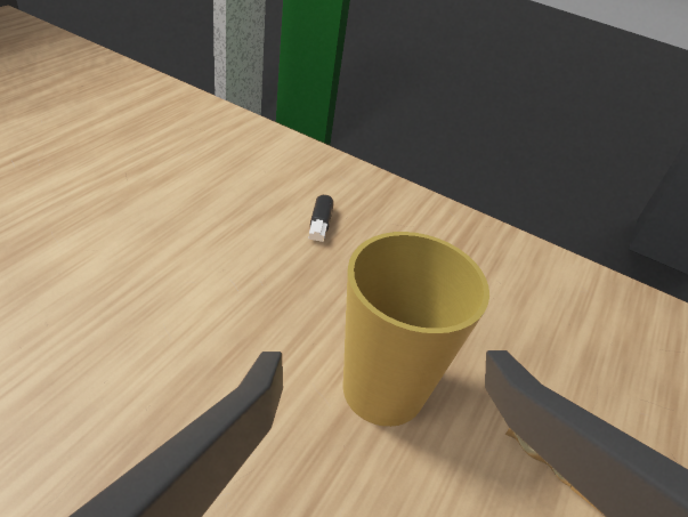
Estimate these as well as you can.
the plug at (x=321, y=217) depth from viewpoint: 17.1 inches
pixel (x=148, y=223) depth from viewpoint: 16.7 inches
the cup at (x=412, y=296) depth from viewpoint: 12.7 inches
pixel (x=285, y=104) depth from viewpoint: 87.5 inches
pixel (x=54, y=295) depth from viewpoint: 14.2 inches
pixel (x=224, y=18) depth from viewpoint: 76.5 inches
